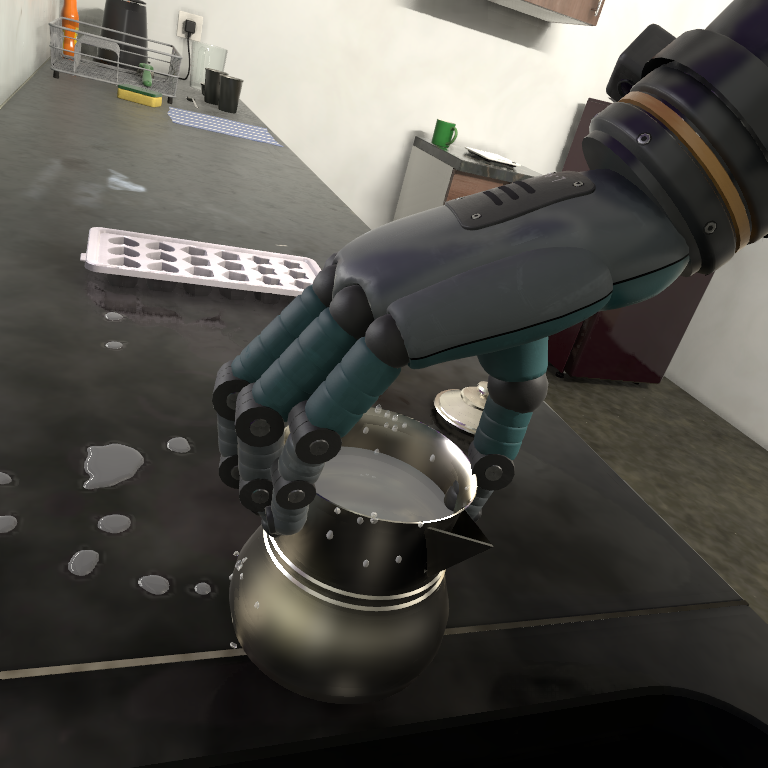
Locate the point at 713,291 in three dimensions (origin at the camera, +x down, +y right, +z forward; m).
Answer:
(-0.448, 1.595, 3.192)

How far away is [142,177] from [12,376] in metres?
0.662

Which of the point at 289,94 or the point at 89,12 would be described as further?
the point at 289,94

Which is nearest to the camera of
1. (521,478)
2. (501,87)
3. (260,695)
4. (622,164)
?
(622,164)

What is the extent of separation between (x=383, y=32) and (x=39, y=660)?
2758 mm

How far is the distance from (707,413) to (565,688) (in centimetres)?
312.0

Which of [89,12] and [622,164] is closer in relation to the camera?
[622,164]

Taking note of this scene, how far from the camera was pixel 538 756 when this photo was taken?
33.5 centimetres

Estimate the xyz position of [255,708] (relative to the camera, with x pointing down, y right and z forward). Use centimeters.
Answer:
(13.8, -5.5, 28.0)

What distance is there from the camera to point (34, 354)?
48.6cm

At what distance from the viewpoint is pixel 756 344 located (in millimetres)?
2965

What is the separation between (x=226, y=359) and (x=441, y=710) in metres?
0.344

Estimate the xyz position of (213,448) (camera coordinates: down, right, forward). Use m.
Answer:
(0.043, -0.113, 0.439)

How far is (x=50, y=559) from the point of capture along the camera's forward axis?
1.058 feet

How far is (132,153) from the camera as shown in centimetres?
115.2

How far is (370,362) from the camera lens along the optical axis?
0.582 feet

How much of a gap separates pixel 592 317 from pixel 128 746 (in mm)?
2771

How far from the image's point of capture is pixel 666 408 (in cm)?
302.7

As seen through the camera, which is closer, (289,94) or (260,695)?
(260,695)

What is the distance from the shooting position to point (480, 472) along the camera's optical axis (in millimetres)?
257

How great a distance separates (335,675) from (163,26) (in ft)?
8.630

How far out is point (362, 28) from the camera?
2556 mm

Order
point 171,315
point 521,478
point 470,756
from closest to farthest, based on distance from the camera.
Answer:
point 470,756, point 521,478, point 171,315
